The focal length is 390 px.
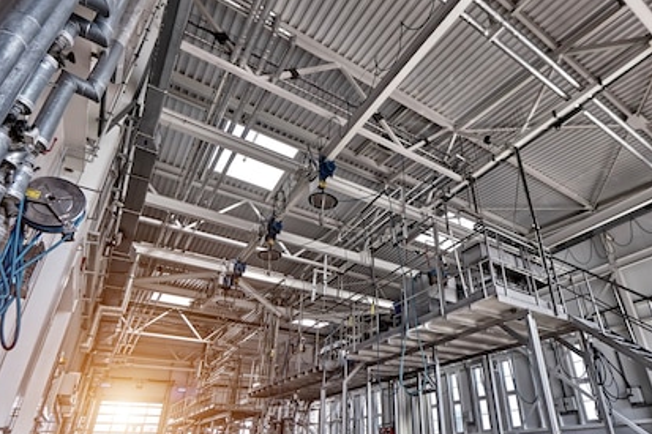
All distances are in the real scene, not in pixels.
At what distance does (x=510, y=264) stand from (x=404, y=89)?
396 cm

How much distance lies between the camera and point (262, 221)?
9.38 metres

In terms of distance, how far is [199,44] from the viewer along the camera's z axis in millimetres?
7135

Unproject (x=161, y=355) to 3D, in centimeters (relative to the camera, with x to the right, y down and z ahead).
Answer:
(-918, 809, 2312)

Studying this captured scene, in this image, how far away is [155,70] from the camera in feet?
17.7

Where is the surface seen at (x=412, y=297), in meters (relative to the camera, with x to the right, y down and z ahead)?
(1.72, 1.58, 7.23)

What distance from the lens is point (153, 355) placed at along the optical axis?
22921 millimetres

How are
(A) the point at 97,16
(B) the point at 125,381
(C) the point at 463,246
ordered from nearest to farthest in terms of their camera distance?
(A) the point at 97,16, (C) the point at 463,246, (B) the point at 125,381

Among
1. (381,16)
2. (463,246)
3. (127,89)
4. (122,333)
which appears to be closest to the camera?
(127,89)

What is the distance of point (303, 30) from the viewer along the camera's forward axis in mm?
6708

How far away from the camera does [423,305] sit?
7338mm

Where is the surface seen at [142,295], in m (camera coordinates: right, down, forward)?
(-6.21, 2.84, 14.32)

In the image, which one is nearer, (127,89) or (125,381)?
(127,89)

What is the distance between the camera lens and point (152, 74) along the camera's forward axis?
546 cm

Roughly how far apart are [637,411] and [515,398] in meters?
2.90

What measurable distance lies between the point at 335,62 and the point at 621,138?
21.0 ft

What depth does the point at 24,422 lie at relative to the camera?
630cm

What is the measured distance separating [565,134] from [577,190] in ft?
8.08

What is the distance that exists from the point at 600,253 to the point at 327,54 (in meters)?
9.18

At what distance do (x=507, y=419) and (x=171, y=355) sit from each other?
19411 millimetres

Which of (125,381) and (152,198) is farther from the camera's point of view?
(125,381)

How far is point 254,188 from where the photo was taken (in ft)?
32.7

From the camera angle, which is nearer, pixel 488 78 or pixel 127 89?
pixel 127 89
